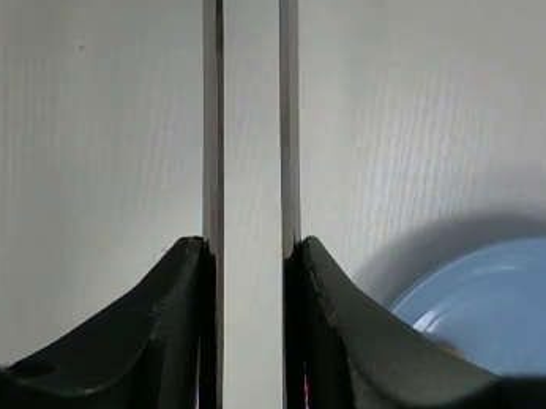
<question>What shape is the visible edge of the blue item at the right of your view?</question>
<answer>Its edge is curved, like part of a circle.</answer>
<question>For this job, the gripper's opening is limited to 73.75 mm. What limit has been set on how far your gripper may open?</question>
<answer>73.75 mm</answer>
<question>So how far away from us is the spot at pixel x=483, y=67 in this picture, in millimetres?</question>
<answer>335 mm</answer>
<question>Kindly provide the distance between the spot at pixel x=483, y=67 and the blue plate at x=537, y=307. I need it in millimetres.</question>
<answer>144 mm</answer>
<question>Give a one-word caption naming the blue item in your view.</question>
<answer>Plate</answer>
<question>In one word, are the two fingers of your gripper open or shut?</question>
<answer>Open</answer>
